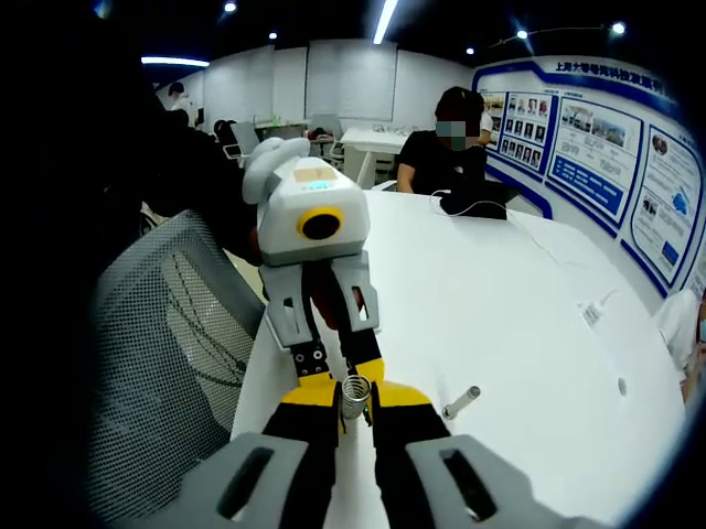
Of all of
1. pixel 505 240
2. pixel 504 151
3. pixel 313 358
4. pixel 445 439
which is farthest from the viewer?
pixel 504 151

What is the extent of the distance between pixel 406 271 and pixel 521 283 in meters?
0.234

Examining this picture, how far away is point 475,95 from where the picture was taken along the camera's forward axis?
1.911ft

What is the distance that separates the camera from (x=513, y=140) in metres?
2.344

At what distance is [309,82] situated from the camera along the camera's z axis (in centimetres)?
312.8

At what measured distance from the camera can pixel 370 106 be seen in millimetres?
3452

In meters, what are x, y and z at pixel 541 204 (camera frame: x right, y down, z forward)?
(2.215, -0.820, 2.065)

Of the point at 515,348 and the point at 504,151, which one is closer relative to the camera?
the point at 515,348

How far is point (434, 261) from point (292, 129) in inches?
173.13

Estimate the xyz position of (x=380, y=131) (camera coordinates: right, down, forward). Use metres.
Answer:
(0.329, -2.023, 2.894)

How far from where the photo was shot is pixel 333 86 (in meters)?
3.201

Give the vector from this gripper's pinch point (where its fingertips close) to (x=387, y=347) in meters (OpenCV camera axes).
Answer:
(0.031, 0.025, 0.131)

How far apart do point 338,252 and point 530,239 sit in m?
0.611

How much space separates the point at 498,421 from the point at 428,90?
15.771ft

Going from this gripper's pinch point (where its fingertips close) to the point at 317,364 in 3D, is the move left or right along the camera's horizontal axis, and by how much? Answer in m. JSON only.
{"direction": "left", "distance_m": 0.031}

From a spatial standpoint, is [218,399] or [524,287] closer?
[218,399]

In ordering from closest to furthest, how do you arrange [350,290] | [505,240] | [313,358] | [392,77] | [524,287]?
[313,358] < [350,290] < [524,287] < [505,240] < [392,77]

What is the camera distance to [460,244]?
1.495 ft

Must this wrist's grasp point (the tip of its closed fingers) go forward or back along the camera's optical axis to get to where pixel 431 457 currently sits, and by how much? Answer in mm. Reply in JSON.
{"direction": "back", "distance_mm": 80}

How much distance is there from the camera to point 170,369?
0.493 ft

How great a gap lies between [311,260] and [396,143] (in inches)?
77.55

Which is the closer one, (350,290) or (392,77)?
(350,290)

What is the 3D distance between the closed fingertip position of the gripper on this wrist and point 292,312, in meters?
0.067

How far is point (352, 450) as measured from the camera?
163 millimetres

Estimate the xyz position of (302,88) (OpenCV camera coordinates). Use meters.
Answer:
(-0.994, -3.374, 3.198)

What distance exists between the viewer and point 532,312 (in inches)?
12.03

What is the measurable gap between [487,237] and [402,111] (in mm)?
4209
